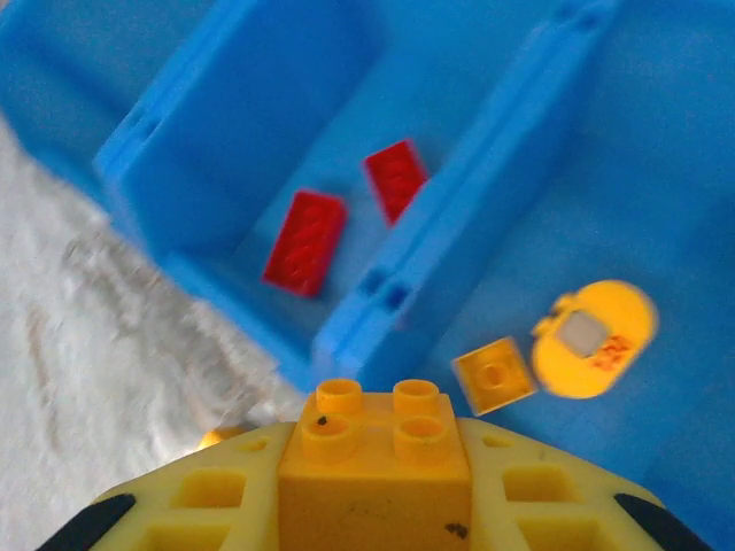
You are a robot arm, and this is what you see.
Q: If someone wrongly assumed the yellow lego seen at (494, 375) and the yellow brick seen at (373, 475) were equally far from the camera, would they overestimate or underestimate how big the yellow lego seen at (494, 375) is compared with the yellow brick seen at (373, 475)?
A: Underestimate.
Q: If I tell a helper to swap the yellow brick seen at (373, 475) with the yellow lego seen at (494, 375), in which direction would they carry the yellow brick seen at (373, 475) across the image, right or left?
A: Right.
Q: If a scanner bar swept this photo starting at its right side, which would it pass over later, the yellow brick seen at (373, 475) or the yellow lego seen at (494, 375)?
A: The yellow brick.
Q: If two balls were rolled at equal speed straight from the camera, one to the yellow brick seen at (373, 475) and one to the yellow lego seen at (494, 375), which object would be hit first, the yellow brick seen at (373, 475) or the yellow lego seen at (494, 375)?
A: The yellow brick.
